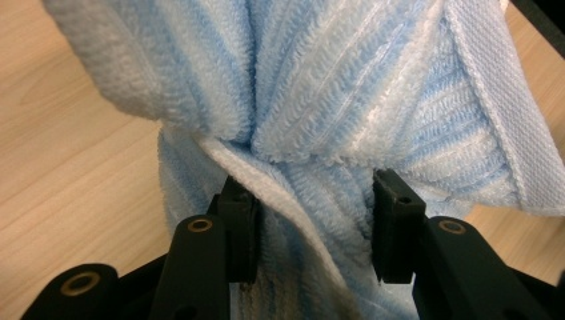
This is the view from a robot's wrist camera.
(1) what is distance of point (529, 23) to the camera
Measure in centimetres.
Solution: It's 29.7 cm away.
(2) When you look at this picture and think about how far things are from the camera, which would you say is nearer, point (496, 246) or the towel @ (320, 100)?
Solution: That's the towel @ (320, 100).
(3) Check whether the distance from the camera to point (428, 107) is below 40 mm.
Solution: no
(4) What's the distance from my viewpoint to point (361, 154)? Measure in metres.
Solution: Estimated at 0.081 m.
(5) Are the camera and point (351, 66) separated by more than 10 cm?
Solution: no
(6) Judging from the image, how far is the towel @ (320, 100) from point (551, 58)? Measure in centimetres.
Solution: About 35.3 cm, straight-line.
